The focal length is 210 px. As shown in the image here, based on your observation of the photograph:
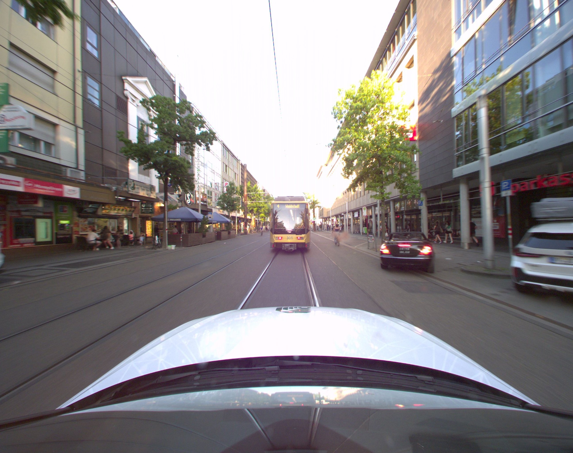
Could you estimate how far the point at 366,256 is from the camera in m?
11.2

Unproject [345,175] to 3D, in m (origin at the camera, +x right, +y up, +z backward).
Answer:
(3.58, 3.14, -13.87)

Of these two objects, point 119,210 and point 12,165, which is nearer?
point 12,165

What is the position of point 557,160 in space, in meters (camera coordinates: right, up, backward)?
(10.39, 2.50, -8.35)

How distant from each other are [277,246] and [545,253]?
10169 mm

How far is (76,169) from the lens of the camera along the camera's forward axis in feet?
44.0

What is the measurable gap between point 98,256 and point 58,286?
22.4 ft

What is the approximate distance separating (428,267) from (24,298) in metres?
10.9

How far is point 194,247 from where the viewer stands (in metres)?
16.4

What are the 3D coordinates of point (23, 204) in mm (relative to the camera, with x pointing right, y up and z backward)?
(-12220, 939, -9812)

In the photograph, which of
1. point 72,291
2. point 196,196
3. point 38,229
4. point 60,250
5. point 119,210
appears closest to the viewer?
point 72,291

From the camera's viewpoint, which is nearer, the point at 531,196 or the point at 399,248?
the point at 399,248

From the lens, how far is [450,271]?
7165 millimetres

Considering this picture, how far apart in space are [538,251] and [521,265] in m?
0.40

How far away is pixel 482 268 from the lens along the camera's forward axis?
6.90 m

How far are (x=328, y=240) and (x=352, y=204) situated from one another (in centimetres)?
1444

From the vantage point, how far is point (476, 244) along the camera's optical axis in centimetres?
1368

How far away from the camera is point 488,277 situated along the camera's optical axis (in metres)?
6.32

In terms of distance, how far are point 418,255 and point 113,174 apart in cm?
2032

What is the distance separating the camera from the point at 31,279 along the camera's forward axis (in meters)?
6.80

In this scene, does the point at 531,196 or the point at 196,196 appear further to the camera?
the point at 196,196

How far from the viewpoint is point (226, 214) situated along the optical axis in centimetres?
3416

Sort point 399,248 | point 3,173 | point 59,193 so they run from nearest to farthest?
point 399,248, point 3,173, point 59,193
